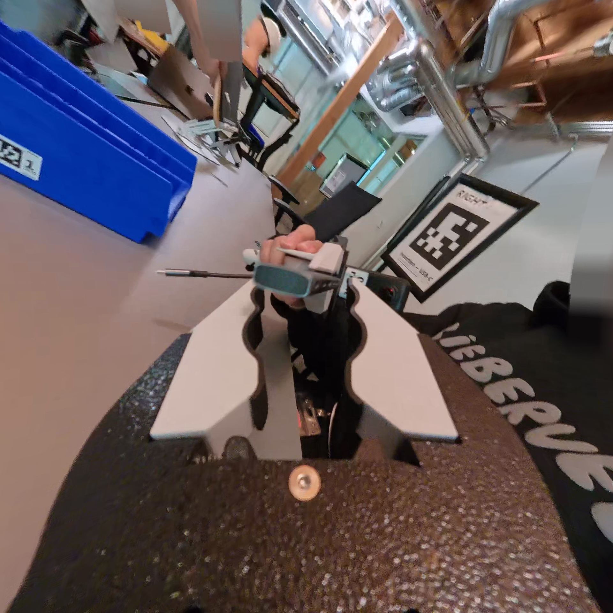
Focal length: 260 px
The distance from the camera to the surface at <211, 404> is 2.7 inches.
Of the surface at <117, 58> and the surface at <595, 74>, the more remote from the camera is the surface at <117, 58>.
The surface at <238, 337> lies at roughly 3.6 inches from the camera.
Relative to the camera, the surface at <544, 446> sits at a depth of 10.2 inches.
The 3D distance between the surface at <595, 74> and the surface at <117, 58> comes to 195.9 inches.
